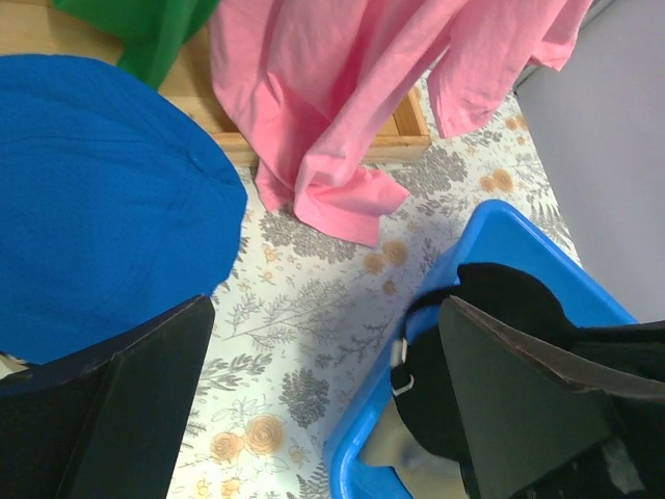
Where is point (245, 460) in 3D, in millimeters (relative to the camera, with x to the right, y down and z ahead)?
(-93, 212, 413)

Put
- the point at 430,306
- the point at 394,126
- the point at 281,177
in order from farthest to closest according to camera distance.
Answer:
the point at 394,126
the point at 281,177
the point at 430,306

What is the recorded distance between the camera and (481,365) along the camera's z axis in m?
0.110

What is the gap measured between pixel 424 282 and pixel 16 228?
1.434ft

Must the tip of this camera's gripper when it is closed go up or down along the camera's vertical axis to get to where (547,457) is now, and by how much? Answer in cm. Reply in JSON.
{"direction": "down", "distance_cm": 2.1}

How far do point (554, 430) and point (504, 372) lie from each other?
0.022 m

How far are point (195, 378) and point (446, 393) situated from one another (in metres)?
0.221

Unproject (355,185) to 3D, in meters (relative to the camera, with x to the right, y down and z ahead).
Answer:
(0.027, -0.090, 0.525)

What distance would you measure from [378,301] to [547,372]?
45.6cm

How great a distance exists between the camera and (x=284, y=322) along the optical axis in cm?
47.6

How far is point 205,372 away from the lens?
1.398 feet

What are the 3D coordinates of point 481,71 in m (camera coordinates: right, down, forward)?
(0.111, -0.139, 0.302)

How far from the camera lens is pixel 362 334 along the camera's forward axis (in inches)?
20.06

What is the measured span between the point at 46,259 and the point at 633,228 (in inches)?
31.94

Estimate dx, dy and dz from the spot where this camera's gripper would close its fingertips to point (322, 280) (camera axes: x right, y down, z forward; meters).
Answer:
(-0.012, 0.013, 0.364)

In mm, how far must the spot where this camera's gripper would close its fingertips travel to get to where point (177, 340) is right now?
54

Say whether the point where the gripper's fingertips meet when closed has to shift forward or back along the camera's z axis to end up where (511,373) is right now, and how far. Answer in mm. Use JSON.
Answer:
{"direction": "back", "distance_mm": 57}

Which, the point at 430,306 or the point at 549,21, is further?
the point at 430,306

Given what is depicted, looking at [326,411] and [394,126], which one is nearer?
[326,411]

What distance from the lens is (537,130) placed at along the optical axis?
2.702ft

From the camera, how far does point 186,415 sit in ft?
0.410

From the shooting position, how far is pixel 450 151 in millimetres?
680

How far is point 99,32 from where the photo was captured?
50.1cm

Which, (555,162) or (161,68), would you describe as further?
(555,162)

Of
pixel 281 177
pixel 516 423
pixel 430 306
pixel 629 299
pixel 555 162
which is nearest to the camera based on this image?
pixel 516 423

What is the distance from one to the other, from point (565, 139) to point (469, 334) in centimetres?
80.9

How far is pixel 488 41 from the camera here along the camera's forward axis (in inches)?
11.39
